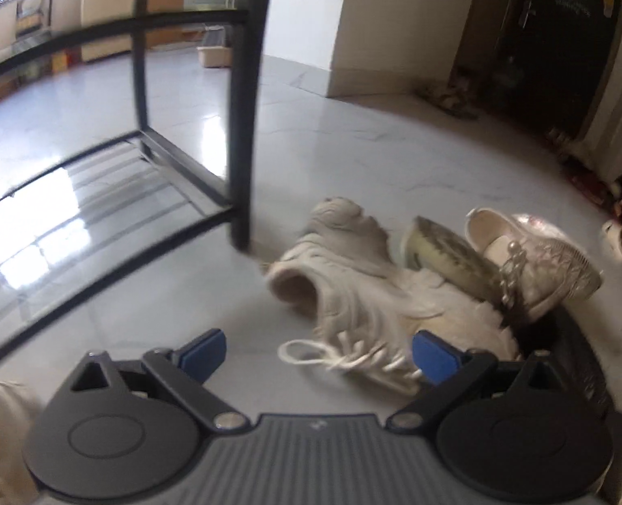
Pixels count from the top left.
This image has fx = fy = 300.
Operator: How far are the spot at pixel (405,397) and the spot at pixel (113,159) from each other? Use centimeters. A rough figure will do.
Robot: 58 cm
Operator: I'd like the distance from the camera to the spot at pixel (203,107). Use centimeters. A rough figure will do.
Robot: 68 cm
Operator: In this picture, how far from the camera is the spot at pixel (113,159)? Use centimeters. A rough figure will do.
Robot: 44 cm
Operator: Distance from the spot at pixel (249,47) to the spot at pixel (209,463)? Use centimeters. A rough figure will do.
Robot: 25 cm
